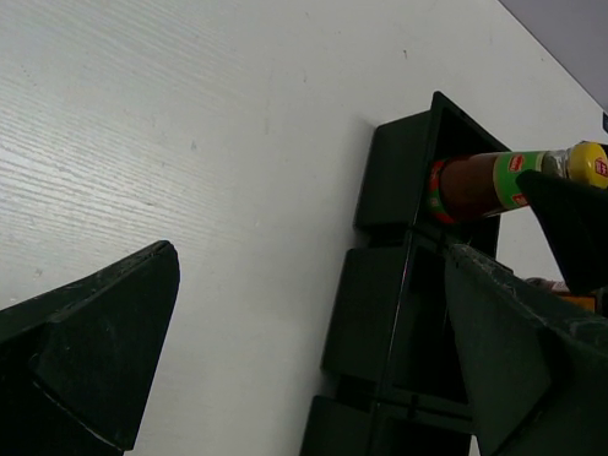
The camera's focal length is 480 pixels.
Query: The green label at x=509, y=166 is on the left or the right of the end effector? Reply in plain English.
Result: Hmm, right.
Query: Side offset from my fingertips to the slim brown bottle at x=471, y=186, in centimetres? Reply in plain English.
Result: 10.9cm to the right.
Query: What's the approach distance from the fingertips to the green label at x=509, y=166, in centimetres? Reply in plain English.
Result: Approx. 14.6cm.
